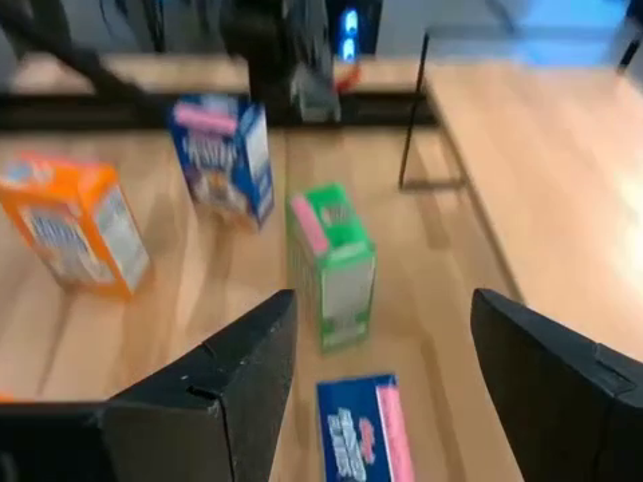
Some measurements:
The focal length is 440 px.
I need to know which of pixel 411,114 and pixel 533,106 is farther from the camera.
A) pixel 411,114
B) pixel 533,106
Answer:
A
I need to know which of pixel 90,137 and pixel 389,312 is farther from the camera.
A) pixel 90,137
B) pixel 389,312
Answer:
A
I need to know which of pixel 284,326 and pixel 4,98 is farther from the camera.
A) pixel 284,326
B) pixel 4,98
Answer:
B
Can you estimate how far pixel 523,153 is from pixel 411,114?
A) 0.277 m
B) 0.500 m
Answer:
A
Give the 3D distance separating pixel 389,312 and pixel 4,98.
A) 1.150 m
B) 0.552 m
Answer:
B
I'd like the distance from the camera to pixel 523,153.
A) 0.140 m
B) 1.489 m
C) 0.309 m
D) 0.678 m
Answer:
C
How far from pixel 90,137 is pixel 533,106?
A) 0.503 m
B) 0.835 m
Answer:
A
